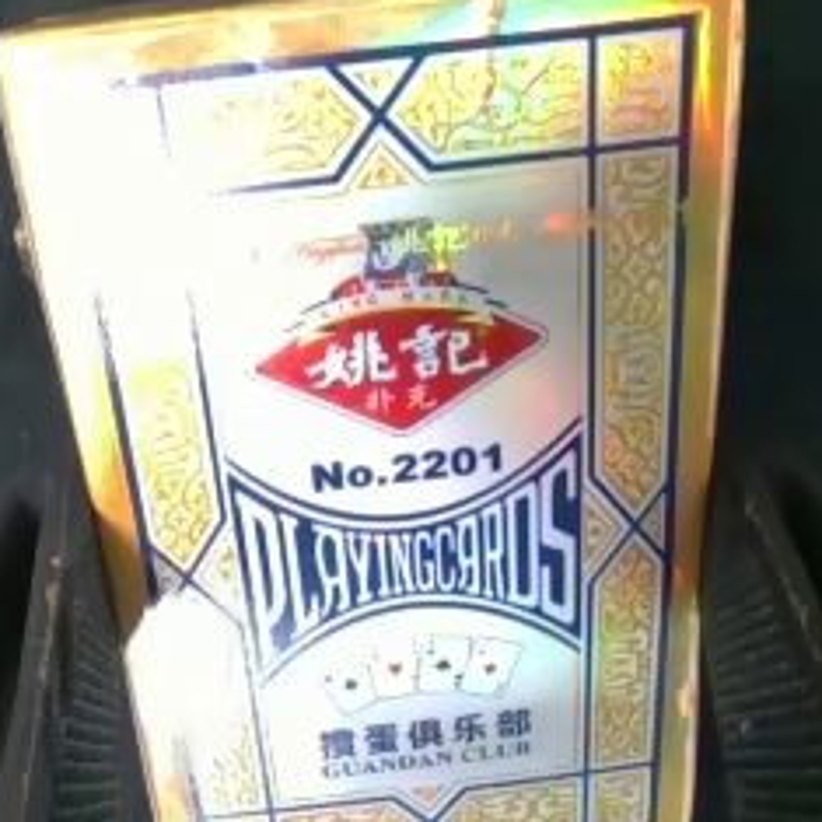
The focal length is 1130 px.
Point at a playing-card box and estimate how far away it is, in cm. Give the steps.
Location: (397, 442)
Opposite edges: (89, 469), (714, 392)
Apparent size = √((714 - 89)² + (469 - 392)²) = 630 px
Actual size ≈ 5.7 cm
Distance from the camera = focal length · actual size / apparent size = 1130 · 5.7 / 630 = 10.2 cm
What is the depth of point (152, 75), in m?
0.088
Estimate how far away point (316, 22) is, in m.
0.087
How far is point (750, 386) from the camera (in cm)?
14.4
